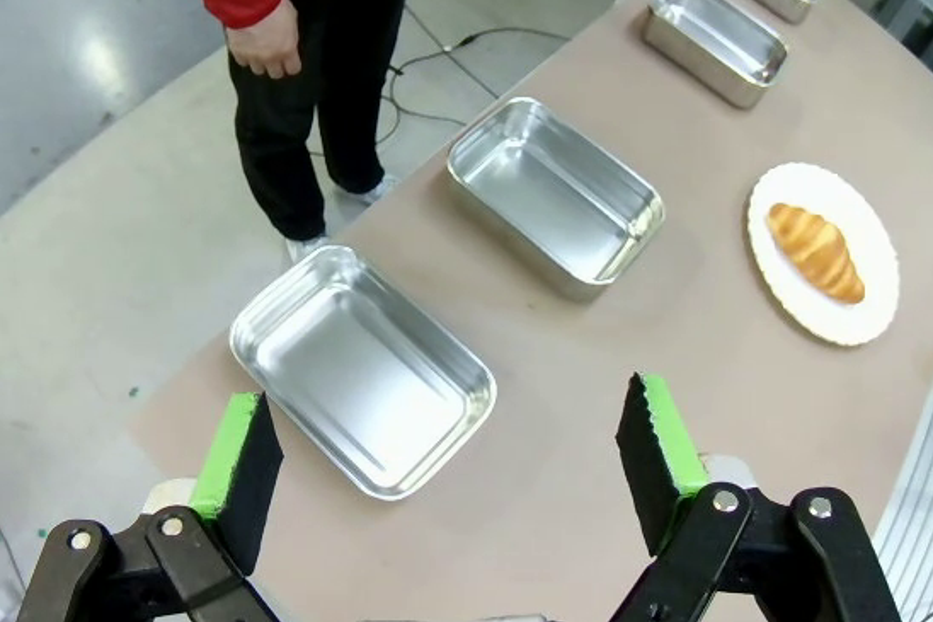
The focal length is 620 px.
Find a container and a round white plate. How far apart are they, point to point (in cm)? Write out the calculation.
Container: pixel (555, 195), depth ≈ 58.8 cm
Round white plate: pixel (807, 186), depth ≈ 60.4 cm
Difference in the image plane ≈ 31.8 cm
Depth difference = 60.4 - 58.8 = 1.6 cm
Total distance = sqrt(difference in the image plane^2 + depth difference^2) = sqrt(31.8^2 + 1.6^2) = 31.8 cm
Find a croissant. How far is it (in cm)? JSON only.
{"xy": [807, 237], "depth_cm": 54.0}
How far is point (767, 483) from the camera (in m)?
0.458
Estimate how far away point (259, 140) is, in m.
1.124
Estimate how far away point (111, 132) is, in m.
1.700
